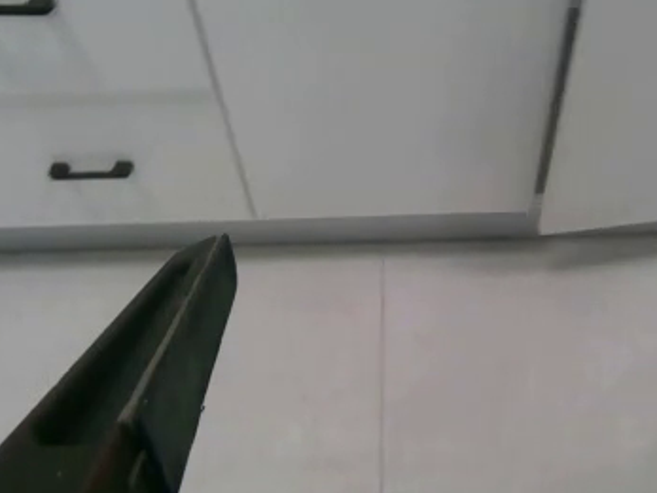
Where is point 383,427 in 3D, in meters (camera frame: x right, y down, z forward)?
(0.070, 0.232, 0.776)

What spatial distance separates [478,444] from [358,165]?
389 mm

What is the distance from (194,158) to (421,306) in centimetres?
37.1

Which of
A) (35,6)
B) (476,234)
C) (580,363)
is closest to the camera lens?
(35,6)

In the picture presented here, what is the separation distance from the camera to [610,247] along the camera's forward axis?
0.95 meters

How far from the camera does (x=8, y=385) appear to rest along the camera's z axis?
0.88 metres

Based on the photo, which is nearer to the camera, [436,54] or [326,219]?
[436,54]

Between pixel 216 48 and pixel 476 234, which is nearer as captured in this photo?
pixel 216 48

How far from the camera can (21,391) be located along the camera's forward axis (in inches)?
34.18

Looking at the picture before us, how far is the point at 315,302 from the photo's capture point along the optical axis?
36.30 inches

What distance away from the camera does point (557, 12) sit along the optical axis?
0.65 m

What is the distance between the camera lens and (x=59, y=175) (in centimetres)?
82.8

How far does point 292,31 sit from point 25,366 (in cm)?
58.3

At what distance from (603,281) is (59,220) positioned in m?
0.80

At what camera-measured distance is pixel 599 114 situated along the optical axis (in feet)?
2.42

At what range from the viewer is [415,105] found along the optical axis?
744 millimetres

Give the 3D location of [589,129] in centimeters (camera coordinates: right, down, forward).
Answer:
(33.1, -14.9, 75.3)

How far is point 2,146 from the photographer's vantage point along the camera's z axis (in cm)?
82.2

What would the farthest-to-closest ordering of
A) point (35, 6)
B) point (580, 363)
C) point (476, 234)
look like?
point (476, 234)
point (580, 363)
point (35, 6)

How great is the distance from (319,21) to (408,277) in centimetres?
40.8

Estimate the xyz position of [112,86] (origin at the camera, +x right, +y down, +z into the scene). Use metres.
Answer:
(-0.241, -0.180, 0.749)

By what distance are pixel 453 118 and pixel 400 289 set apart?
28.2cm
